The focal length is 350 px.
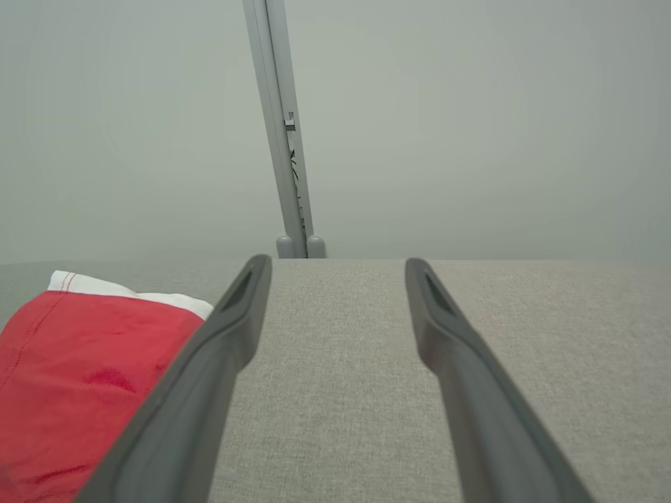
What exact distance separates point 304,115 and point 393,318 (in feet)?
1.441

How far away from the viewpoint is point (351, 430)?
0.729 feet

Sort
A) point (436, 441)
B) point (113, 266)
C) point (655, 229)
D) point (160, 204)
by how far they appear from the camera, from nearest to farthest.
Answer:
point (436, 441) → point (113, 266) → point (655, 229) → point (160, 204)

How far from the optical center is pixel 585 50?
48.3cm

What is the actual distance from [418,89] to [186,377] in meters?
0.592

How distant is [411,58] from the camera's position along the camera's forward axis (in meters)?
0.531

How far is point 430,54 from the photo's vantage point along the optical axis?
1.718 ft

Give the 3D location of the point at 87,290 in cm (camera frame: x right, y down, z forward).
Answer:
(-20.5, 3.3, 28.0)

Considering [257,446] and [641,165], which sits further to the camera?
[641,165]

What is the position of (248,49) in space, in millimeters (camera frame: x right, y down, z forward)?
(-148, -341, 566)

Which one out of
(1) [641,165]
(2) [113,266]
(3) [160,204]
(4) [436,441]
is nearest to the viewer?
(4) [436,441]

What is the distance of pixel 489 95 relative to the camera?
0.538 metres

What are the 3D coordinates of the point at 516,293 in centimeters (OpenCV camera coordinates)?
(18.0, 4.2, 33.6)

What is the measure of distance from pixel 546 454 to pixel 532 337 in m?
0.263

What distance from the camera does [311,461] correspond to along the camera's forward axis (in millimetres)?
207

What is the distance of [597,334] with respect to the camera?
10.91 inches

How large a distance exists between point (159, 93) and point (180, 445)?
726 mm

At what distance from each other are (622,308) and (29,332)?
49.8 cm

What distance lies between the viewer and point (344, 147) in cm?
62.5

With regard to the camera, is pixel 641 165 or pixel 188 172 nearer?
pixel 641 165

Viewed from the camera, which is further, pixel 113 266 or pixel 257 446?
pixel 113 266

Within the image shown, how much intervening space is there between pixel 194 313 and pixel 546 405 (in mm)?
272

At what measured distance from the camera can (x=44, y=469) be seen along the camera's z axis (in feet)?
0.568
